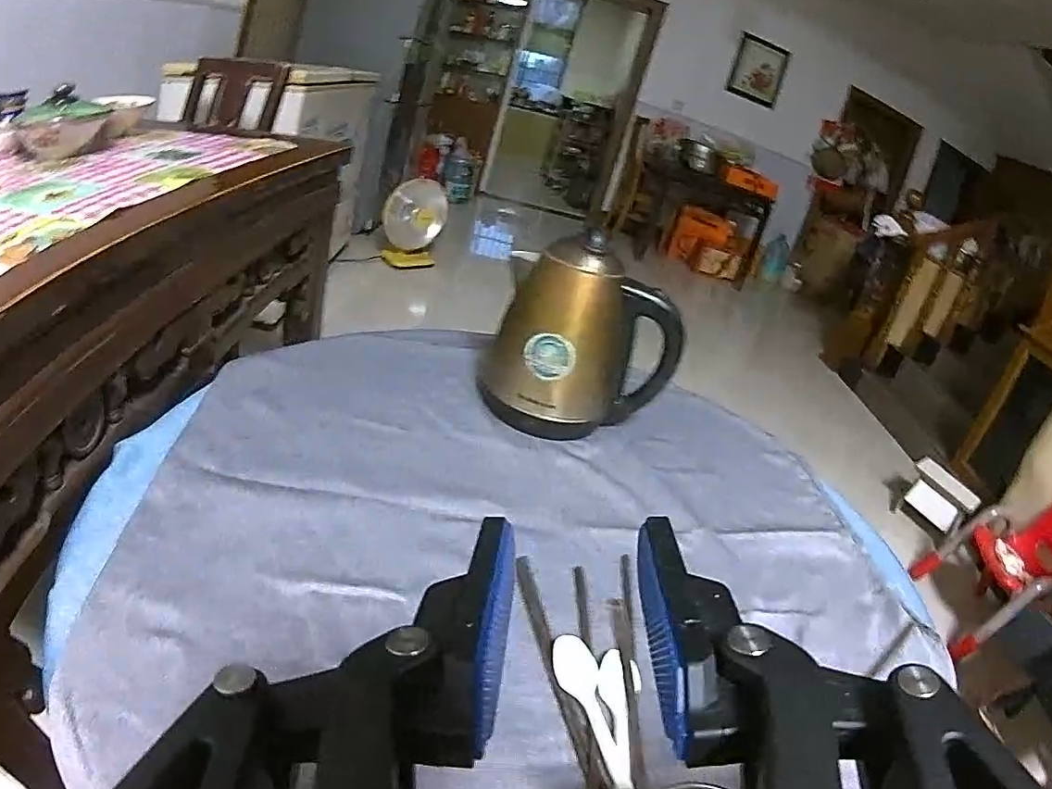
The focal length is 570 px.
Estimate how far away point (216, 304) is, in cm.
57.2
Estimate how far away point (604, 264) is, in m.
0.605
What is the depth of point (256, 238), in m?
0.631
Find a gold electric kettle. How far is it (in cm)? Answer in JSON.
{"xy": [553, 369], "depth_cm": 61.5}
